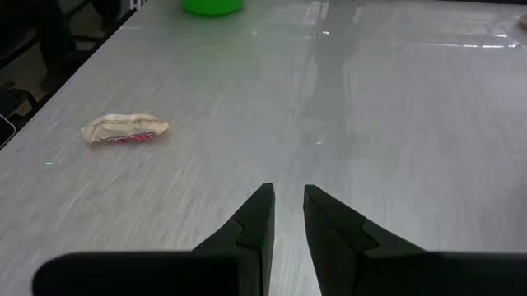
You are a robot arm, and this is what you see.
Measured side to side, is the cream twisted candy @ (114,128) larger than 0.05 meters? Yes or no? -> No.
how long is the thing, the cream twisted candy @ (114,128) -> About 0.08 meters.
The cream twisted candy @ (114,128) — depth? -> About 0.25 meters.
